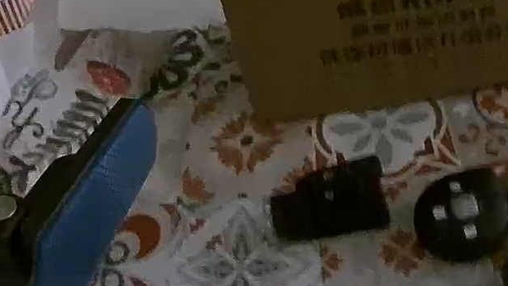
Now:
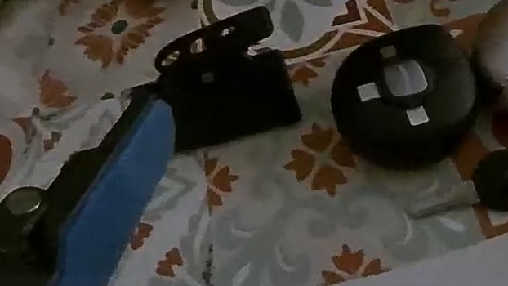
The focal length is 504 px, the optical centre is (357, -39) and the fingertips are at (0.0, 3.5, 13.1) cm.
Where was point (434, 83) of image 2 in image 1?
[483, 210]
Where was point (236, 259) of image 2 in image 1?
out of view
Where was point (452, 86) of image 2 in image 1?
[495, 211]
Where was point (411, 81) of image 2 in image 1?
[468, 207]
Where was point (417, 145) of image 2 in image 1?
[468, 248]
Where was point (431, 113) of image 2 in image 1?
[479, 229]
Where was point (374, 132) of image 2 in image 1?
[440, 239]
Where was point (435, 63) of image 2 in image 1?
[485, 197]
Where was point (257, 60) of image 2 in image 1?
[365, 188]
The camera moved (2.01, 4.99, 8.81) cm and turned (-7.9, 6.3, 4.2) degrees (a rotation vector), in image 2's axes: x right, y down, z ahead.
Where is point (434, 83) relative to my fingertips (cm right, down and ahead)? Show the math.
In image 1: (483, 210)
Lens distortion: too large to triangulate
Estimated depth ≈ 16.9 cm
Right of the camera ≈ 2.7 cm
Down from the camera ≈ 4.2 cm
Offset = (right, down, depth) - fingertips = (2.7, 4.2, 16.9) - (0.0, 3.5, 13.1) = (2.7, 0.7, 3.8) cm
Between the fingers? no
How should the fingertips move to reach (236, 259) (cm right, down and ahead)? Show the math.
In image 1: out of view, so can't triangulate
Estimated depth ≈ 14.8 cm
Right of the camera ≈ -4.2 cm
Down from the camera ≈ 10.2 cm
Offset = (right, down, depth) - fingertips = (-4.2, 10.2, 14.8) - (0.0, 3.5, 13.1) = (-4.2, 6.7, 1.7) cm
Between the fingers? no
